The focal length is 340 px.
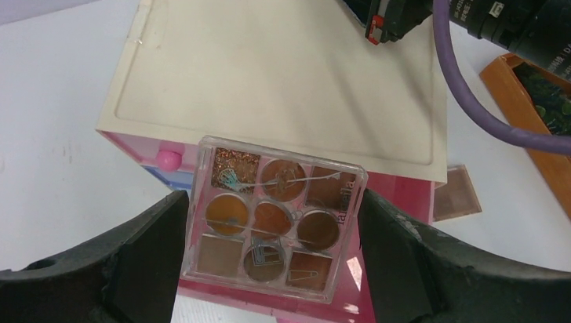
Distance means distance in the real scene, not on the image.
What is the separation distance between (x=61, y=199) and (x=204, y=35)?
33.3cm

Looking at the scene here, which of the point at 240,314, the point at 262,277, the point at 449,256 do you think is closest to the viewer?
the point at 449,256

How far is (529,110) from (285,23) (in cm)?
39.0

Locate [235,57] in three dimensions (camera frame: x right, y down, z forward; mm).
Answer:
(-36, -74, 238)

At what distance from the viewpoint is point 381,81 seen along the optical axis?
238mm

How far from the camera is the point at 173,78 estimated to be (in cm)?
23.0

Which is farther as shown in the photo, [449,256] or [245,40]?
[245,40]

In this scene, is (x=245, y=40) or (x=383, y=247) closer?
(x=383, y=247)

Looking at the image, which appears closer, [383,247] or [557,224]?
[383,247]

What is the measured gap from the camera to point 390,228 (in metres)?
0.10

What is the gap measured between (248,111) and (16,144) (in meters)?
0.41

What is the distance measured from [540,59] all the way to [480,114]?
0.168 feet

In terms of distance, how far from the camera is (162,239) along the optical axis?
0.356 ft

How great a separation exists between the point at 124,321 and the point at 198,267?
0.200ft

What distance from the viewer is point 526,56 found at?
0.550 ft

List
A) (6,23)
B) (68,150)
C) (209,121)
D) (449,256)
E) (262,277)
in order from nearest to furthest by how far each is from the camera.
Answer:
1. (449,256)
2. (262,277)
3. (209,121)
4. (68,150)
5. (6,23)

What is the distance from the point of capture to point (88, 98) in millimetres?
478

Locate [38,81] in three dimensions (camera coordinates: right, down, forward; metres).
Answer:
(-0.361, -0.116, 0.481)

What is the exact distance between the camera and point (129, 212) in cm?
43.4

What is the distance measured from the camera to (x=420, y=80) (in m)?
0.24

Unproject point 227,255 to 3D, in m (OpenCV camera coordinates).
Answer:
(-0.025, 0.039, 0.143)

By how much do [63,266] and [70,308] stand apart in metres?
0.01

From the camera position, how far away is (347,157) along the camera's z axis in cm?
21.8
